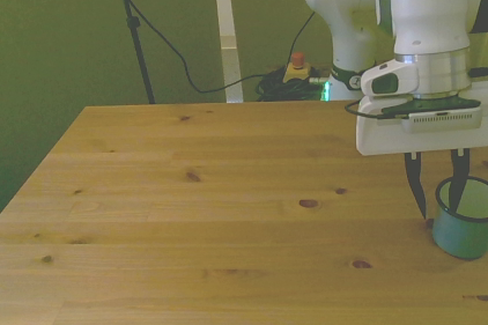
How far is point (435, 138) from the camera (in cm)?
56.6
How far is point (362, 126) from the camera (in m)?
0.574
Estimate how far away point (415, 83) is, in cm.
52.8
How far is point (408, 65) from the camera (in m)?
0.528
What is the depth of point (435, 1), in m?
0.493
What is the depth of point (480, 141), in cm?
55.9
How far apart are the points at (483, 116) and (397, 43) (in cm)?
13.7
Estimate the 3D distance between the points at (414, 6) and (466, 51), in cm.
8.3
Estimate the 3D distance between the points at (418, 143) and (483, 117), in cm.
8.3
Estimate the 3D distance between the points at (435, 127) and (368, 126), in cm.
8.1
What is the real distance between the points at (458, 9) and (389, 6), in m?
0.091
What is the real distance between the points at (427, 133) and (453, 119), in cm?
3.5
